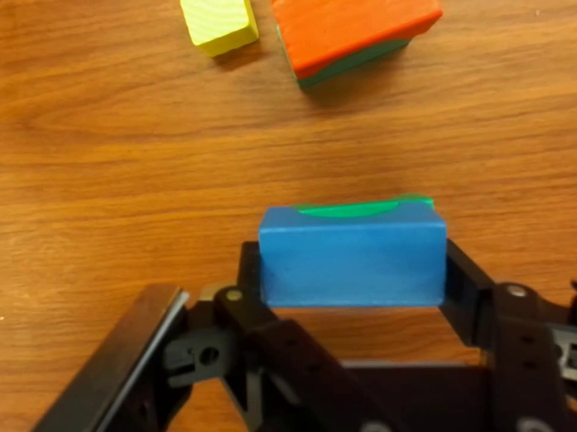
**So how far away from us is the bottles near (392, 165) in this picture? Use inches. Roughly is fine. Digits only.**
not in this picture

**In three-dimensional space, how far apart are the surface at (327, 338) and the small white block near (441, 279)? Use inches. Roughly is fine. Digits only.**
no small white block visible

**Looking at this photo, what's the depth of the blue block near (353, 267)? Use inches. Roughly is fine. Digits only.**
6

